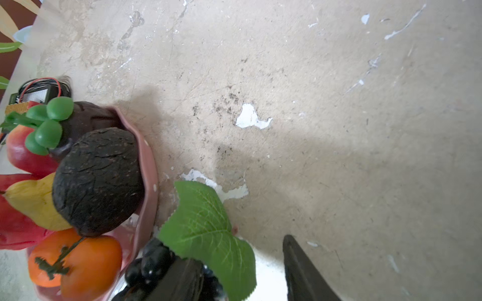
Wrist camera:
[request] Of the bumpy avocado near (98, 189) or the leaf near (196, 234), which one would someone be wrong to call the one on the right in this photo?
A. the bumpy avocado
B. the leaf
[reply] A
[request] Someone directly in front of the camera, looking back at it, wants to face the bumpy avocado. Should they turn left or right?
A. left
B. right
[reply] B
